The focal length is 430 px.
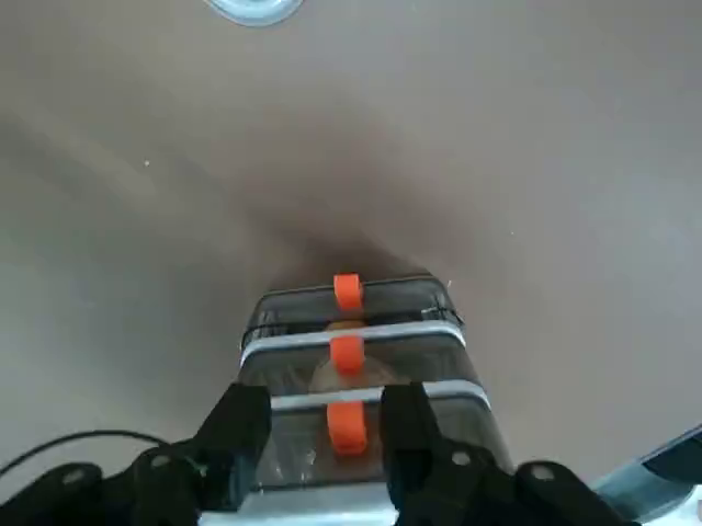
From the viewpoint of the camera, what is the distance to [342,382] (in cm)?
20.9

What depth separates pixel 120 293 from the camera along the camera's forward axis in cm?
29.0

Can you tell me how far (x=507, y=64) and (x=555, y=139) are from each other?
5.2 centimetres

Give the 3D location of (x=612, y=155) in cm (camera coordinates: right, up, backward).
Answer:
(15.2, 6.6, -24.7)

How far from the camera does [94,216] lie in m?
0.264

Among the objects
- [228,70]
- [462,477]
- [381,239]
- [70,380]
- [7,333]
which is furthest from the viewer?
[70,380]

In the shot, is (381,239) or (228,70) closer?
(228,70)

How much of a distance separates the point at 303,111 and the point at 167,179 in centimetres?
9.2

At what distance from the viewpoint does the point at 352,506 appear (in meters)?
0.147

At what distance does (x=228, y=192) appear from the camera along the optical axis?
0.844 feet

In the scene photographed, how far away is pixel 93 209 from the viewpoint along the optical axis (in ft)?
0.860

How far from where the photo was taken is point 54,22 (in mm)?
215

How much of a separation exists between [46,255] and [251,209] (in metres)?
0.142

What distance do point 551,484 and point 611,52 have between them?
22.9 centimetres

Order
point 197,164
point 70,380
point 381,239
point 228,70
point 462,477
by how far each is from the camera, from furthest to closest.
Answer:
point 70,380
point 381,239
point 197,164
point 228,70
point 462,477

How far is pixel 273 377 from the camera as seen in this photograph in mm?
222

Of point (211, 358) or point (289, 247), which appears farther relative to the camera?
point (211, 358)

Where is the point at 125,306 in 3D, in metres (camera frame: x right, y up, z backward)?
(-0.160, -0.027, -0.295)

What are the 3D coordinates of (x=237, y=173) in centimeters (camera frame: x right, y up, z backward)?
(-6.9, 5.6, -25.2)

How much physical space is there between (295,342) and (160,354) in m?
0.137

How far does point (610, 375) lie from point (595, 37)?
0.796 feet

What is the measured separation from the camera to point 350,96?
232 millimetres

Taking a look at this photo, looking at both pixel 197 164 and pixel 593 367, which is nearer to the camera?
pixel 197 164
